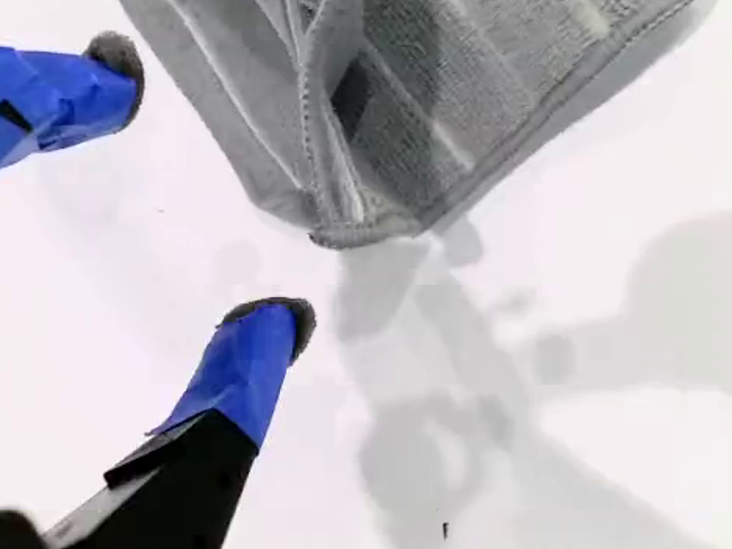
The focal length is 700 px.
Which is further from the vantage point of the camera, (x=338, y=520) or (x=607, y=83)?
(x=338, y=520)

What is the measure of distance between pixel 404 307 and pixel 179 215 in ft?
0.289

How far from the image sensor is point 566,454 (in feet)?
0.712

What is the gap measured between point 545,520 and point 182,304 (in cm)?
14.4

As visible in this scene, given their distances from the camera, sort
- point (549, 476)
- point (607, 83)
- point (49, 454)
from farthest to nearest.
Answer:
point (49, 454), point (549, 476), point (607, 83)

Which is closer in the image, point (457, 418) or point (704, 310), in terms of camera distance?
point (704, 310)

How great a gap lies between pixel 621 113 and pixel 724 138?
2.4 centimetres

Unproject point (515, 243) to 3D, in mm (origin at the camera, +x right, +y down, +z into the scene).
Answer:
(42, -9, 201)

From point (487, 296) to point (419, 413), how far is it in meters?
0.049

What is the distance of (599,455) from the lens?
21.3cm

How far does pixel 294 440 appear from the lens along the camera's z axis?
0.261 meters

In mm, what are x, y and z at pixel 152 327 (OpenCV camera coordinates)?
(-82, 20, 272)

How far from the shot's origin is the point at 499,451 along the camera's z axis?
226 millimetres

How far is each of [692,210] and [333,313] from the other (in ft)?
0.365

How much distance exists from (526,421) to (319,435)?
0.075 meters

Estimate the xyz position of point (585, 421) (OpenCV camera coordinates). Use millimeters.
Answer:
(64, 42, 211)

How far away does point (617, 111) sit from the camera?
0.178m

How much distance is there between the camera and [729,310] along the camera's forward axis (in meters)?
0.184

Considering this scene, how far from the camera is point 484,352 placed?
21.7 cm

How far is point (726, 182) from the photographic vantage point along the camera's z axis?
6.86 inches

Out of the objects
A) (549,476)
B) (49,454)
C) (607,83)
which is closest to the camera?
(607,83)

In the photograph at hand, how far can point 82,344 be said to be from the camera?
29.1 centimetres

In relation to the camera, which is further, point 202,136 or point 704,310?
point 202,136
